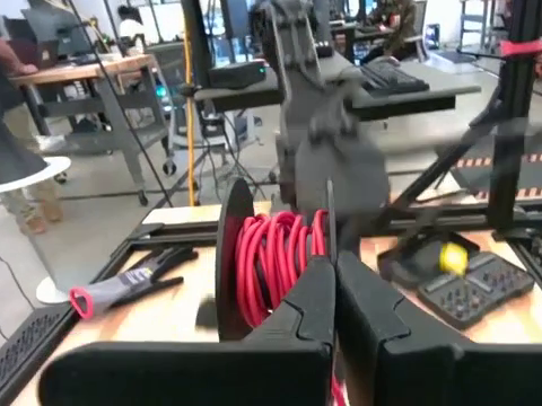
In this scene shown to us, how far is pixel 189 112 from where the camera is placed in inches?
44.85

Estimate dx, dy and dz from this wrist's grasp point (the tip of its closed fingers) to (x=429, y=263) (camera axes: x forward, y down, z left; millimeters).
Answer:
(481, 81, -246)

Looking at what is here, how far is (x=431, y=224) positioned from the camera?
681 mm

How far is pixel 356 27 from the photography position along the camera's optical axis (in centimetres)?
344.7

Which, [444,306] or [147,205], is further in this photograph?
[147,205]

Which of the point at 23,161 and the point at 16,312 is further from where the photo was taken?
the point at 16,312

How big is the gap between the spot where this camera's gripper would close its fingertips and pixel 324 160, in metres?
0.150

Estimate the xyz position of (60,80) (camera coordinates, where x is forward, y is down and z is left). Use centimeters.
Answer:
(276.8, -88.5, 151.4)

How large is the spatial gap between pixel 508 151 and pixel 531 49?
160 mm

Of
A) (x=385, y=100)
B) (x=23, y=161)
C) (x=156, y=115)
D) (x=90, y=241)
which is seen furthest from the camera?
(x=156, y=115)

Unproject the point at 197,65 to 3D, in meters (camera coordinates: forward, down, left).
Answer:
(1.070, -0.393, 0.209)

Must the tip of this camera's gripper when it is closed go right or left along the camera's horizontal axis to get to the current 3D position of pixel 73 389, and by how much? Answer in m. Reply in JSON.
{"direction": "left", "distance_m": 0.038}

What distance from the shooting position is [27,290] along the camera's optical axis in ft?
7.308

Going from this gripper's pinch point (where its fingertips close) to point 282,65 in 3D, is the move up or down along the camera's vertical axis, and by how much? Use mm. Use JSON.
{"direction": "up", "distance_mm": 159}

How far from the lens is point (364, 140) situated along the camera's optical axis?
0.842 feet

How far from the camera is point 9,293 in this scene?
2.226 meters

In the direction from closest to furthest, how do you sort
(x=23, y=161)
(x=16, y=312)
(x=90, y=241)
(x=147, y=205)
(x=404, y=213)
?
(x=404, y=213)
(x=23, y=161)
(x=16, y=312)
(x=90, y=241)
(x=147, y=205)

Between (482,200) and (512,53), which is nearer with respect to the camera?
(512,53)

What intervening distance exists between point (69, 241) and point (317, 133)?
2875 millimetres

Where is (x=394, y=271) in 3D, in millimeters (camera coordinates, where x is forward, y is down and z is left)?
(585, 112, -203)

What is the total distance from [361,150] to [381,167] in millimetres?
18

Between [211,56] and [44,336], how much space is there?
2.649 feet

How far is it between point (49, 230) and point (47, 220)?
23.5 cm

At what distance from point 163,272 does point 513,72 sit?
0.685 meters

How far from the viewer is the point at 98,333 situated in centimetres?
60.1

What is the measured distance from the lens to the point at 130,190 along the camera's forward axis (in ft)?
11.143

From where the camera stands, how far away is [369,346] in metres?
0.066
